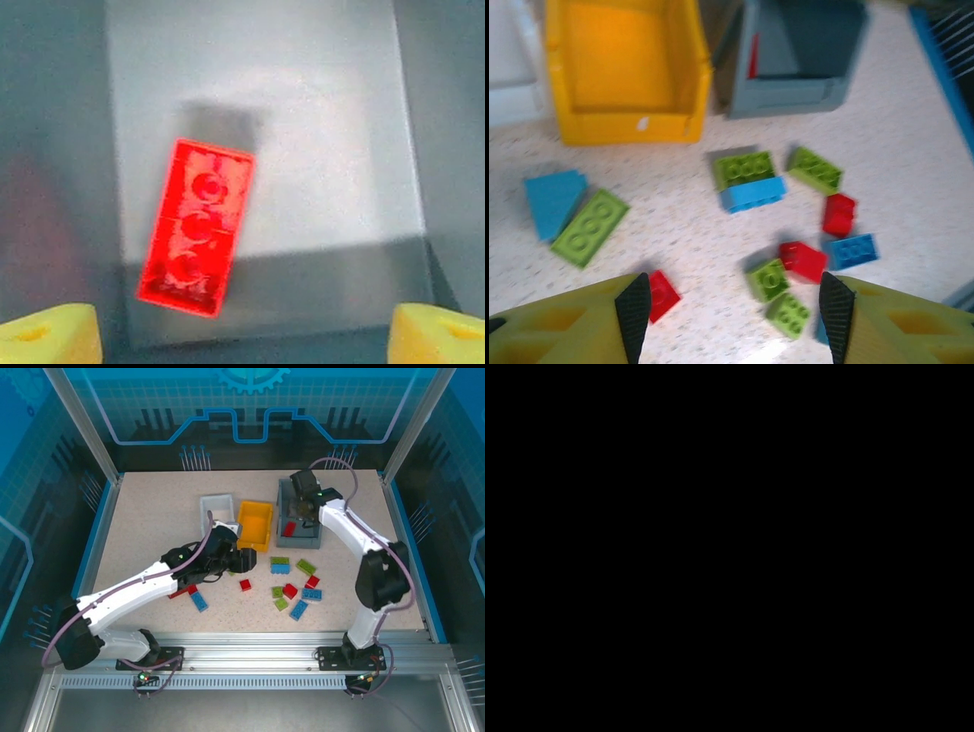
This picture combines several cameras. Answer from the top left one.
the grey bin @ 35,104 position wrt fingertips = 0.06 m to the left / 0.00 m up / 0.08 m forward
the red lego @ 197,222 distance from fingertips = 0.13 m
